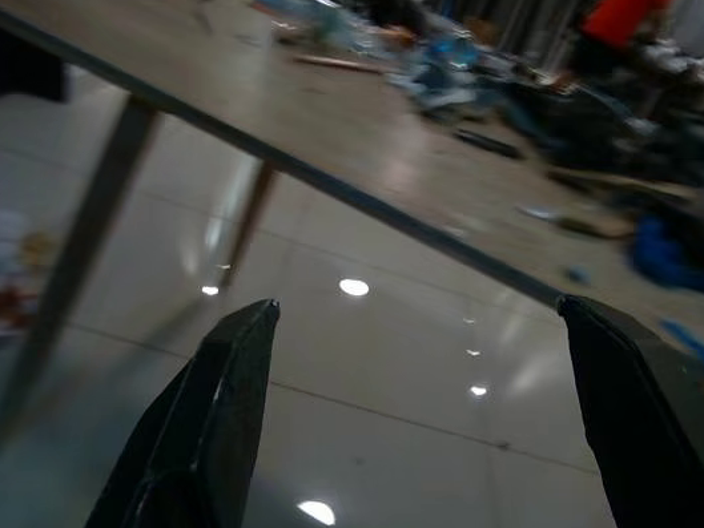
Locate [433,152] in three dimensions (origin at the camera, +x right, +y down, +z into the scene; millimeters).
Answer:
(83, -114, 543)

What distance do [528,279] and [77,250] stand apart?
0.544 m

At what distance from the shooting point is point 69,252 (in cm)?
67.5

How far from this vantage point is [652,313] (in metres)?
0.403

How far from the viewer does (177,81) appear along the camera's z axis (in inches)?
18.54

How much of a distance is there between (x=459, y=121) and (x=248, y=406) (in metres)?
0.644

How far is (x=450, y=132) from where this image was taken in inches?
24.93

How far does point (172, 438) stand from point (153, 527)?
1.1 centimetres

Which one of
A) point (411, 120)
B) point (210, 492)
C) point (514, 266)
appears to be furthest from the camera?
point (411, 120)

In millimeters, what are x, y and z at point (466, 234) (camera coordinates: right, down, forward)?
(88, -23, 409)

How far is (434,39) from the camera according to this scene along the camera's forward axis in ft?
2.618

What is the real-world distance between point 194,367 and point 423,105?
2.088 ft

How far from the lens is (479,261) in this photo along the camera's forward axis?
402 mm

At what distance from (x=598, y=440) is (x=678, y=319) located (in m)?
0.384

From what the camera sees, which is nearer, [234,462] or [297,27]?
[234,462]

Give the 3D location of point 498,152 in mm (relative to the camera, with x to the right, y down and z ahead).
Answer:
(175, -134, 633)

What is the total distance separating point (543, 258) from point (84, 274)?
1.858 ft

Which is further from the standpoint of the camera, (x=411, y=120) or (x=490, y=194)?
(x=411, y=120)

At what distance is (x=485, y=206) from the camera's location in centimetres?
46.8

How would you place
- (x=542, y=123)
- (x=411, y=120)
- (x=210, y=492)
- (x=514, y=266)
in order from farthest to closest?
(x=542, y=123) > (x=411, y=120) > (x=514, y=266) > (x=210, y=492)

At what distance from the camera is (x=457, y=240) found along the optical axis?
402 mm

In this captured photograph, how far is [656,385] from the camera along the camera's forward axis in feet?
0.249

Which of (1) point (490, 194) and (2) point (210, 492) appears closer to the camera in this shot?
(2) point (210, 492)
